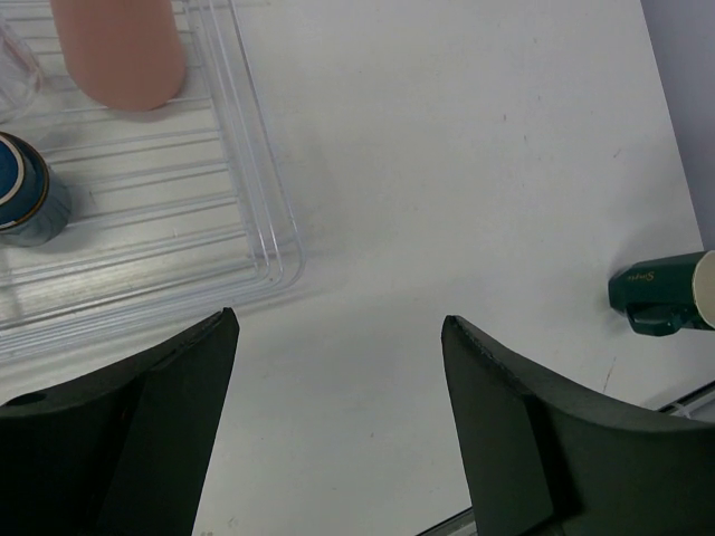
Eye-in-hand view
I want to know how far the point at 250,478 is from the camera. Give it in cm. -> Relative to the camera, the point at 250,478 sits at a depth of 38.3 cm.
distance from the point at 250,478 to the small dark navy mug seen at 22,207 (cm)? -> Straight-line distance, the point at 250,478 to the small dark navy mug seen at 22,207: 27.5 cm.
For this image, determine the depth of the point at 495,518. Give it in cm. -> The point at 495,518 sits 9.4 cm from the camera.
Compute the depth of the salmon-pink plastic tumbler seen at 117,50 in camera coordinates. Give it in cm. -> The salmon-pink plastic tumbler seen at 117,50 sits 28.5 cm from the camera.
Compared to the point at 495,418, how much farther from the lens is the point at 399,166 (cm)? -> The point at 399,166 sits deeper in the scene than the point at 495,418, by 36.4 cm.
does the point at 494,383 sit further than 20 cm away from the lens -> no
